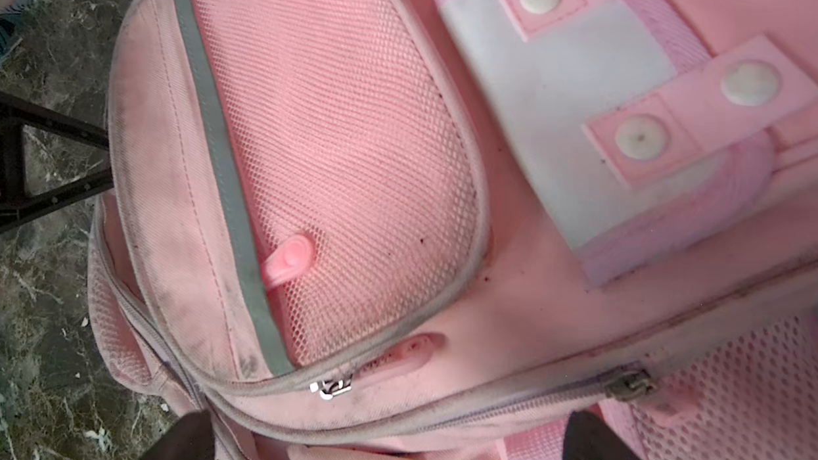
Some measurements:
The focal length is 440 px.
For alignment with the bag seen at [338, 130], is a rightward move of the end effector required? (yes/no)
No.
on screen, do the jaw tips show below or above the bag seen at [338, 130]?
Below.
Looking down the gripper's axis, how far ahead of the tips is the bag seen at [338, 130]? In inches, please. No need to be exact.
About 4 in.
